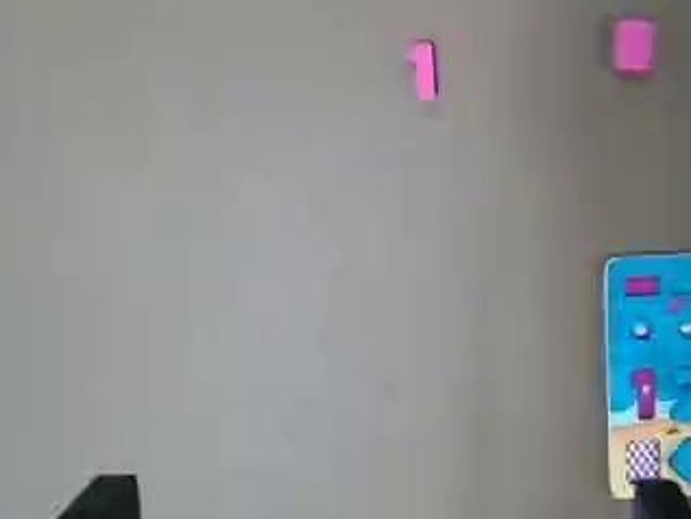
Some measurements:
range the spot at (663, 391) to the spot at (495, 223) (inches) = 6.7
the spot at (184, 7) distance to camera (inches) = 23.1
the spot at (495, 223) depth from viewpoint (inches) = 23.1
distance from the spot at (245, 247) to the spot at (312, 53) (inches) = 5.7
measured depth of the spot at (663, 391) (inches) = 23.2
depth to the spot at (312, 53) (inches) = 22.9
